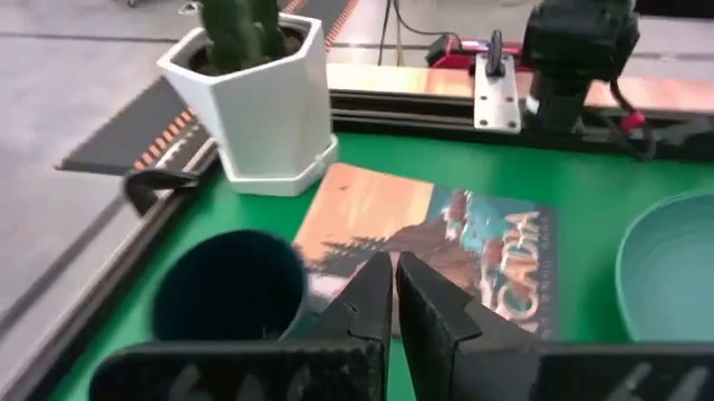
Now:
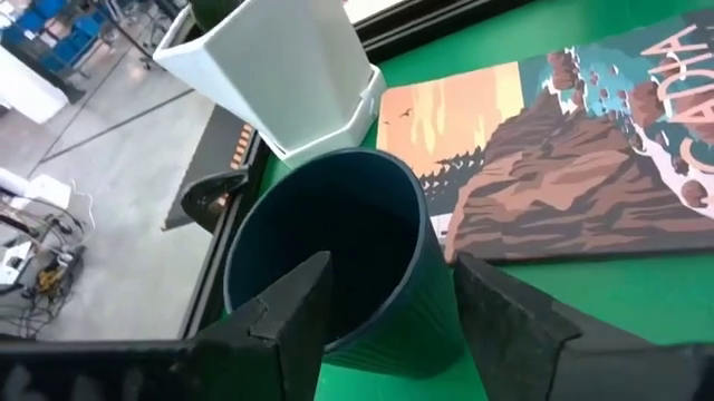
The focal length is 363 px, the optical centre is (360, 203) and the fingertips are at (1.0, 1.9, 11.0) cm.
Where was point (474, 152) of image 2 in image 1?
[379, 240]
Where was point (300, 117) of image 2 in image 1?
[261, 156]
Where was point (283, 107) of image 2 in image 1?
[252, 144]
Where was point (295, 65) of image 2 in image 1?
[274, 121]
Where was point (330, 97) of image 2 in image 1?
[290, 151]
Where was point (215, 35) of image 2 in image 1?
[225, 81]
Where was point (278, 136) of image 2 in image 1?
[237, 163]
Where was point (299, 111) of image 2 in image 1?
[262, 152]
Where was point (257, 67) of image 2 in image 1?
[245, 112]
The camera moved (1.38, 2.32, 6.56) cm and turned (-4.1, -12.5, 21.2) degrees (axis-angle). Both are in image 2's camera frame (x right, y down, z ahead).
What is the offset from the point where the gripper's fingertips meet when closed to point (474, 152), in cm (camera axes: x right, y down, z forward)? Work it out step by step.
In image 1: (379, 240)
Lens distortion: small
Corrected for the turn = (379, 240) rotated by (4.1, 12.5, -21.2) degrees = (466, 191)
Shift in y = 191 - 152 = 39 px
Pixels from centre = 191 - 203 = -12 px
Depth = (focal length × move down - pixels from centre × move ahead) / shift = (363 × 2.32 - (-12) × 6.56) / 39 = (842.16 - (-78.72)) / 39 = 920.88 / 39 = 23.6 cm
Right of the camera = (x - centre x) × depth / focal length = (474 - 360) × 23.6 / 363 = 7.4 cm
Down from the camera = (y - centre y) × depth / focal length = (152 - 203) × 23.6 / 363 = -3.3 cm
From the fingertips = (right, down, depth) - fingertips = (7.4, -3.3, 23.6) - (1.0, 1.9, 11.0) = (6.4, -5.2, 12.6) cm
Would the fingertips close on that exact spot? no
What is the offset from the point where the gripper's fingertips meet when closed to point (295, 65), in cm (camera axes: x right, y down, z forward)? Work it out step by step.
In image 1: (274, 121)
Lens distortion: small
Corrected for the turn = (274, 121) rotated by (4.1, 12.5, -21.2) degrees = (325, 119)
Shift in y = 119 - 65 = 54 px
Pixels from centre = 119 - 203 = -84 px
Depth = (focal length × move down - pixels from centre × move ahead) / shift = (363 × 2.32 - (-84) × 6.56) / 54 = (842.16 - (-551.04)) / 54 = 1393.2 / 54 = 25.8 cm
Right of the camera = (x - centre x) × depth / focal length = (295 - 360) × 25.8 / 363 = -4.6 cm
Down from the camera = (y - centre y) × depth / focal length = (65 - 203) × 25.8 / 363 = -9.8 cm
From the fingertips = (right, down, depth) - fingertips = (-4.6, -9.8, 25.8) - (1.0, 1.9, 11.0) = (-5.6, -11.7, 14.8) cm
Would the fingertips close on that exact spot? no
